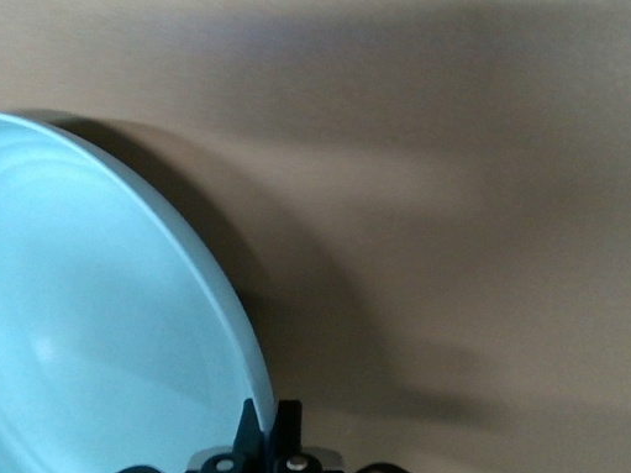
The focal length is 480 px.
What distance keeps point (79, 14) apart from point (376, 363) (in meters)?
0.149

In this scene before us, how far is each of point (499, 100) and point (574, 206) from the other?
3.3cm

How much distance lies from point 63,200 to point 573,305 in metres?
0.168

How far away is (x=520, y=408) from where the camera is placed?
0.483 ft

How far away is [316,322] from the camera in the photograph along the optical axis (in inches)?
6.41

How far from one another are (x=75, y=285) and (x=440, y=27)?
0.161m

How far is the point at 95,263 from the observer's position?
0.179m

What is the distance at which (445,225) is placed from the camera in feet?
0.442

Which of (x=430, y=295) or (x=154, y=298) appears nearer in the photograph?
(x=430, y=295)

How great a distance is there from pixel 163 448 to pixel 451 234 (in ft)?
0.501

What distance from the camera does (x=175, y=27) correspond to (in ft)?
0.464

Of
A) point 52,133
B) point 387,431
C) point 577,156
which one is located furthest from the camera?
point 387,431

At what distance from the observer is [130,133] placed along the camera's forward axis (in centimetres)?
16.1

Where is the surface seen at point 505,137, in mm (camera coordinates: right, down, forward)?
(48, -25, 121)

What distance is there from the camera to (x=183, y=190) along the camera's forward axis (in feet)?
0.533

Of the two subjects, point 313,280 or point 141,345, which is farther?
point 141,345

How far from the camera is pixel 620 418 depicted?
5.40 inches

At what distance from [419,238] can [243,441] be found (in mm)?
75

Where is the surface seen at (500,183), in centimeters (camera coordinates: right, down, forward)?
(4.8, -1.4, 12.6)

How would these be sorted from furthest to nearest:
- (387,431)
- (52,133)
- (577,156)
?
(387,431), (52,133), (577,156)

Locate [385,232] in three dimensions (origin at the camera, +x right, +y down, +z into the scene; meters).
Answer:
(0.021, -0.001, 0.142)

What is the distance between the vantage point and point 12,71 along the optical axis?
6.69 inches

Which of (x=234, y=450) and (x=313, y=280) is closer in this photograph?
(x=234, y=450)
